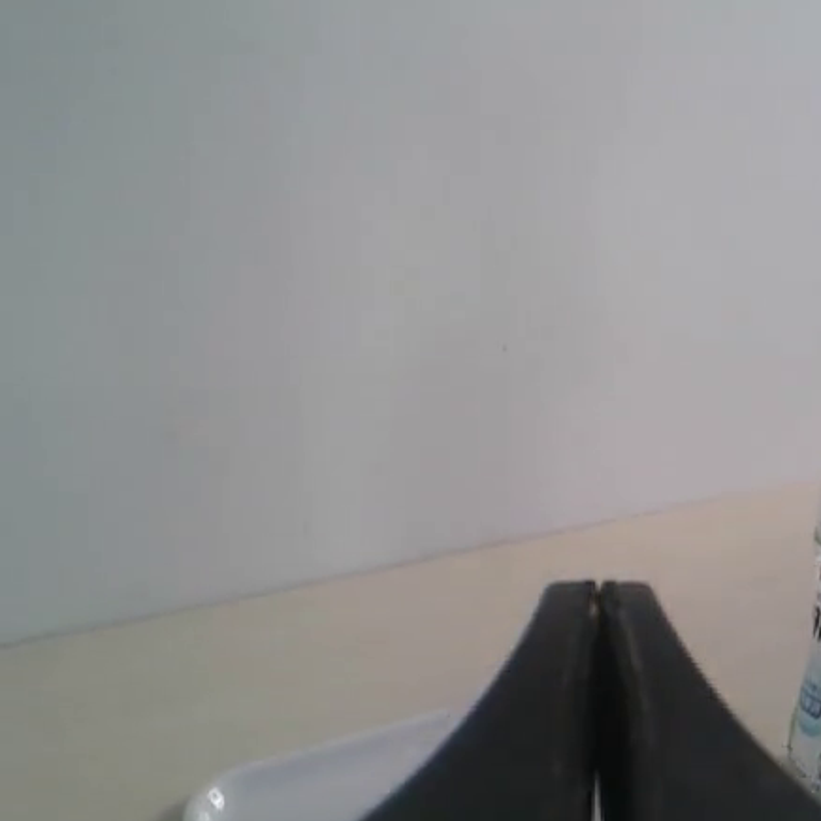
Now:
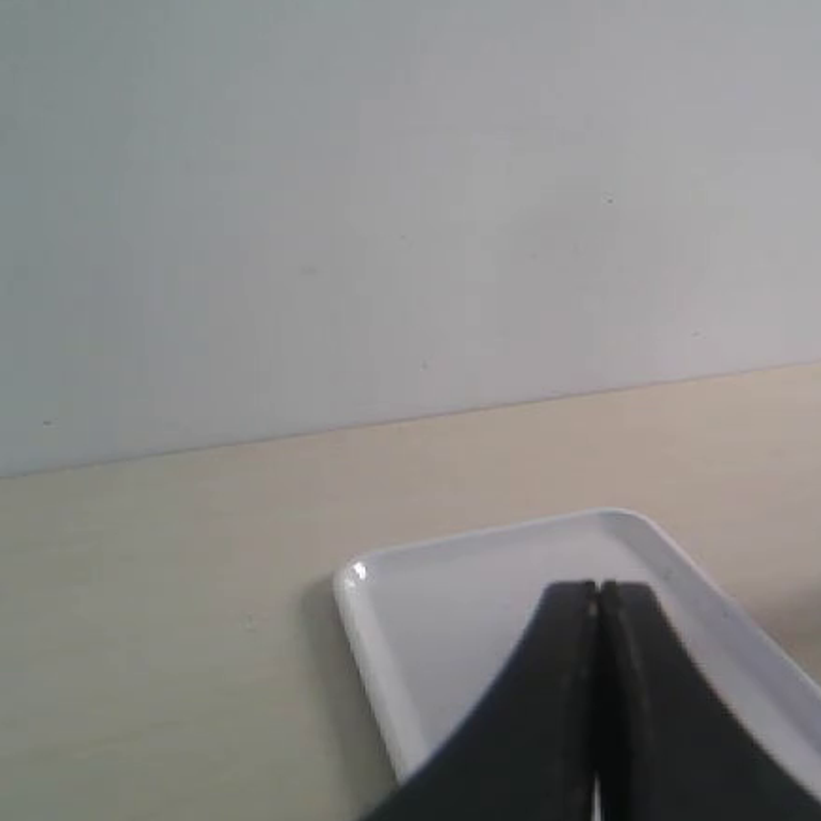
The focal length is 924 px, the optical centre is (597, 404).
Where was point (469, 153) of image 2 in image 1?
[352, 313]
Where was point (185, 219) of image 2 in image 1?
[32, 394]
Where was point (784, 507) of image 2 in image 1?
hidden
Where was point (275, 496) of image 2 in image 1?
[126, 698]
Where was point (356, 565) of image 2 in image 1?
[212, 793]
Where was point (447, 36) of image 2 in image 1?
[326, 199]
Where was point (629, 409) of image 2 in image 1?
[528, 567]
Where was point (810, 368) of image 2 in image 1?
[714, 510]
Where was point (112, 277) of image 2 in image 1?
out of view
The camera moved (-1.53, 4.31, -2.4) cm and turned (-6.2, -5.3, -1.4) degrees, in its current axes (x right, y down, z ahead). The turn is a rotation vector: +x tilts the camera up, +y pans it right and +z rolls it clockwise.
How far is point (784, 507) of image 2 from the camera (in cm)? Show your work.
Same point in image 1: hidden, so can't triangulate
Depth by eye ≈ 61.7 cm
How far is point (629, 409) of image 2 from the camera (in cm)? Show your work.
Same point in image 1: (528, 567)
Lens distortion: small
With the camera's turn undone = (528, 567) rotated by (6.2, 5.3, 1.4) degrees = (611, 464)
Shift in y = 464 - 409 = 55 px
Pixels from centre = 464 - 404 = 60 px
Depth = (focal length · move down - pixels from centre · move ahead) / shift = (924 · 4.31 - 60 · (-2.4)) / 55 = (3982.44 - (-144)) / 55 = 4126.44 / 55 = 75.0 cm
